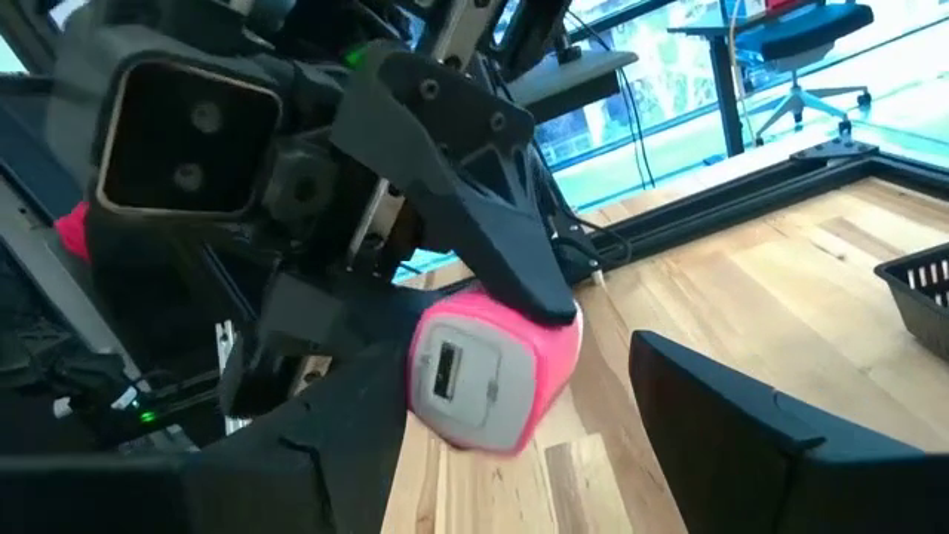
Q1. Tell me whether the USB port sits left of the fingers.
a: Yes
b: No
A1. a: Yes

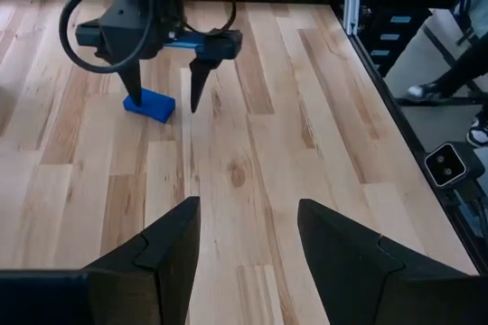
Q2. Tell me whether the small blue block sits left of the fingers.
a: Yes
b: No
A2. a: Yes

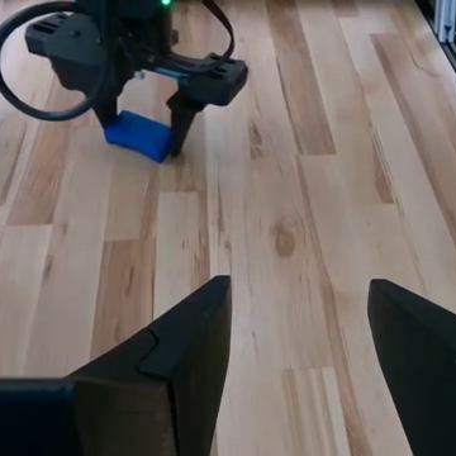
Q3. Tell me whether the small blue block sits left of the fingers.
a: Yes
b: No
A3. a: Yes

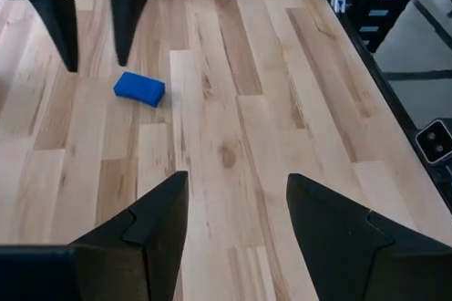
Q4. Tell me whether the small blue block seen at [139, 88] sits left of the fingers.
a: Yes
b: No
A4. a: Yes

